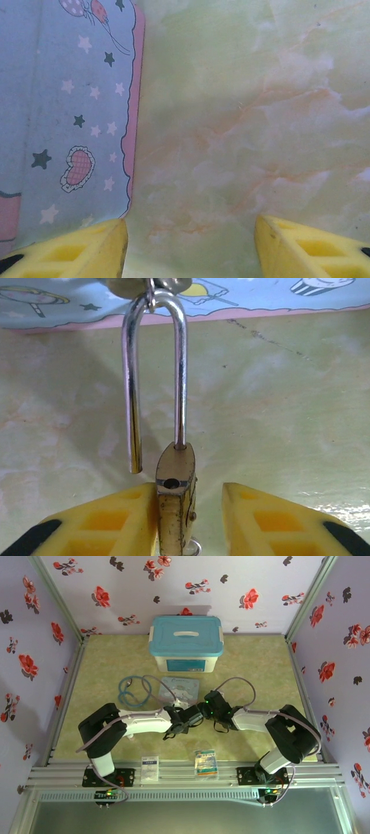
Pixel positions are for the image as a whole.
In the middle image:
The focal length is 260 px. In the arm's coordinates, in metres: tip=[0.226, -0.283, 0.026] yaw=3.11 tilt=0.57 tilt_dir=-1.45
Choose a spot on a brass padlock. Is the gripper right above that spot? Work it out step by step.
Brass padlock: pixel (176, 494)
Spot straight below the gripper: (190, 479)
Offset right in the picture: about -0.002 m
Offset up in the picture: about 0.001 m
Picture right, in the arm's axes = (cos(yaw), sin(yaw)) = (cos(3.11), sin(3.11)) = (-1.000, 0.032)
Picture up, in the arm's axes = (-sin(yaw), cos(yaw)) = (-0.032, -1.000)
Move = offset right * picture right + offset up * picture up = -0.002 * (-1.000, 0.032) + 0.001 * (-0.032, -1.000) = (0.002, -0.001) m
Goal = tip + move = (0.226, -0.283) + (0.002, -0.001) = (0.228, -0.284) m
Length of the move = sqrt(0.002^2 + (-0.001)^2) = 0.002 m
Lined up (within 0.02 m)? 0.002 < 0.02, so yes
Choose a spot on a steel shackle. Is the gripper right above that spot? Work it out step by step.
Steel shackle: pixel (155, 374)
Spot straight below the gripper: (190, 479)
Offset right in the picture: about -0.017 m
Offset up in the picture: about 0.041 m
Picture right, in the arm's axes = (cos(yaw), sin(yaw)) = (cos(3.11), sin(3.11)) = (-1.000, 0.032)
Picture up, in the arm's axes = (-sin(yaw), cos(yaw)) = (-0.032, -1.000)
Move = offset right * picture right + offset up * picture up = -0.017 * (-1.000, 0.032) + 0.041 * (-0.032, -1.000) = (0.016, -0.042) m
Goal = tip + move = (0.226, -0.283) + (0.016, -0.042) = (0.242, -0.325) m
Length of the move = sqrt(0.016^2 + (-0.042)^2) = 0.045 m
Lined up (within 0.02 m)? 0.045 >= 0.02, so no
